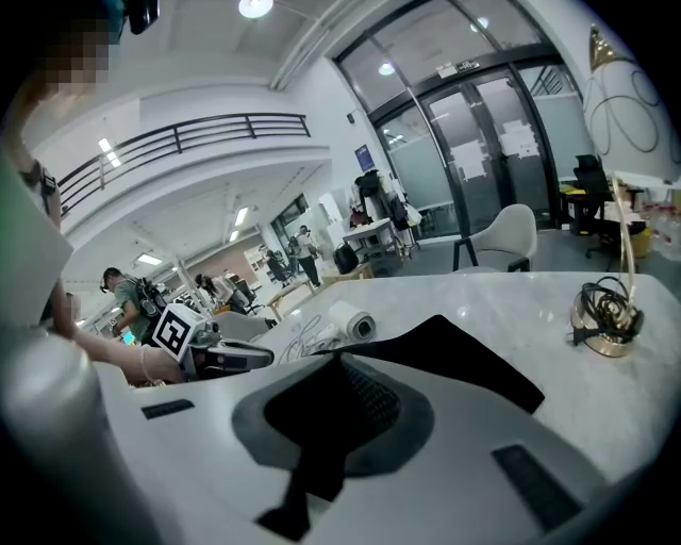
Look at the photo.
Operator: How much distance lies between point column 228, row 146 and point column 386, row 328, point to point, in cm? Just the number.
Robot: 300.6
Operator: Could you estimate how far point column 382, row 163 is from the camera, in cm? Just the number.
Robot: 238.8
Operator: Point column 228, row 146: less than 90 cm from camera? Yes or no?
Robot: No.
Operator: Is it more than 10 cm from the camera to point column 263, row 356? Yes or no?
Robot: Yes.
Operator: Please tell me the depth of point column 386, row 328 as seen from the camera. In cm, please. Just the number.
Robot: 35.7
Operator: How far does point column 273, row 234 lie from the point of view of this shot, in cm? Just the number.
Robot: 473.1
